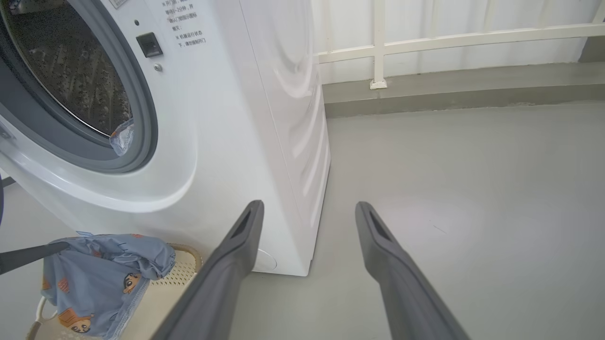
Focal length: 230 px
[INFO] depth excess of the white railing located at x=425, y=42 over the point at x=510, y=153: 220 millimeters
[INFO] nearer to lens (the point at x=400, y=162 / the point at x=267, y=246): The point at x=267, y=246
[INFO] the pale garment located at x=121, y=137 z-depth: 371 millimeters
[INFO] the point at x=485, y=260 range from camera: 413 millimeters
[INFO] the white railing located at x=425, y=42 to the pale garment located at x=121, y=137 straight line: 982 millimeters
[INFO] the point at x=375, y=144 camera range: 786 millimeters
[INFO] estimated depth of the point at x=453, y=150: 678 millimeters
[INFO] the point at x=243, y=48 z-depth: 224 millimeters
